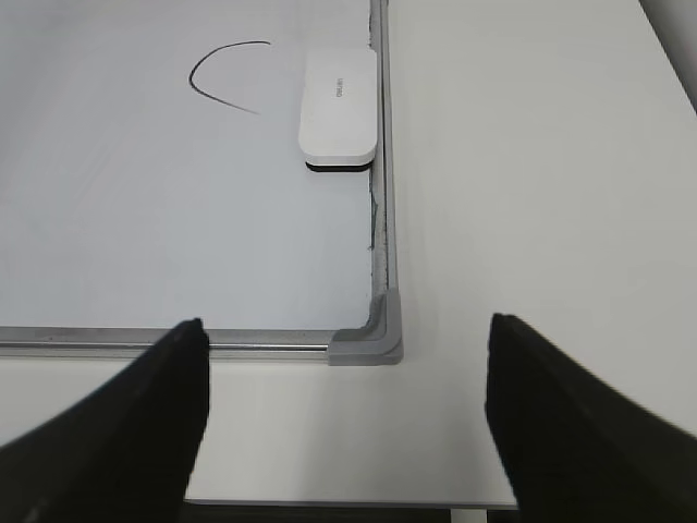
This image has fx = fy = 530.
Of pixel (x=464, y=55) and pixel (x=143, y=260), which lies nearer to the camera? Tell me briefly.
Pixel (x=143, y=260) is the nearer one.
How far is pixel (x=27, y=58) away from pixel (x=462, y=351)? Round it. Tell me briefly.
Just about 0.49 meters.
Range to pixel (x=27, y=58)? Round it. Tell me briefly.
Roughly 0.52 meters from the viewpoint.
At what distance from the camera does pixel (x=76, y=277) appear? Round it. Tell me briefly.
0.37 meters, roughly.
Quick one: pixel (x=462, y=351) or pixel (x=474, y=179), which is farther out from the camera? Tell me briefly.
Pixel (x=474, y=179), by depth.
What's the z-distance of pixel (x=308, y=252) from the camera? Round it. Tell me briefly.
I'd estimate 0.38 meters.
